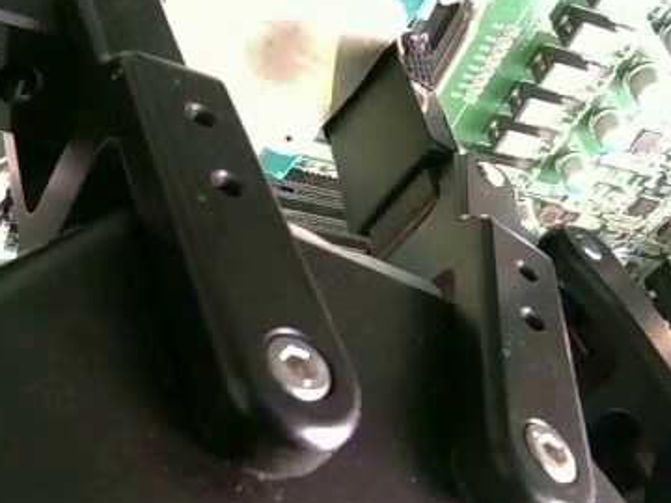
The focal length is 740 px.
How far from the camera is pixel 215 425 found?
0.067 metres

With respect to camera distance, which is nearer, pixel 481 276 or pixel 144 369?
pixel 144 369

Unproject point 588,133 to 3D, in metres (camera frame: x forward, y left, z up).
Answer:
(0.206, -0.066, 0.031)

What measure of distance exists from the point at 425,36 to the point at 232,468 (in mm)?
134

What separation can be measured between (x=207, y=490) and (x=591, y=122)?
0.551 ft

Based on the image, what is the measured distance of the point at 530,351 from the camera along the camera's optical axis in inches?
3.82

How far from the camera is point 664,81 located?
0.189 metres

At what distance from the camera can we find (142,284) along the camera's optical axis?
0.078 m

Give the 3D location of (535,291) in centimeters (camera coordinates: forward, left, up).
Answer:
(11.0, -2.9, -0.6)

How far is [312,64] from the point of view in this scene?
0.159 m

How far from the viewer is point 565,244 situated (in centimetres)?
13.8

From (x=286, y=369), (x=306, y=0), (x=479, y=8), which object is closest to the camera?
(x=286, y=369)

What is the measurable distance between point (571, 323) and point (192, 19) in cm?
9.1

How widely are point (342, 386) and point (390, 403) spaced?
15 mm

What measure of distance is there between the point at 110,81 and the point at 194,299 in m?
0.039

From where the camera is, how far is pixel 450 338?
10.2 centimetres

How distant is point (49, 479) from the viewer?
0.057 m

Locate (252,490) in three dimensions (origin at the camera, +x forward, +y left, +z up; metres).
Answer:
(0.066, 0.008, -0.022)

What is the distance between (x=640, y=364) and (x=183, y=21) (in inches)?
4.06

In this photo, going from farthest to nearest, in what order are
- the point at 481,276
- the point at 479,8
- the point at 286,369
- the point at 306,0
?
1. the point at 479,8
2. the point at 306,0
3. the point at 481,276
4. the point at 286,369

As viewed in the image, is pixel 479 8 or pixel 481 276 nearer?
pixel 481 276

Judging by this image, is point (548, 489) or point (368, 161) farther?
point (368, 161)

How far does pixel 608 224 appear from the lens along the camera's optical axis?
23.4cm
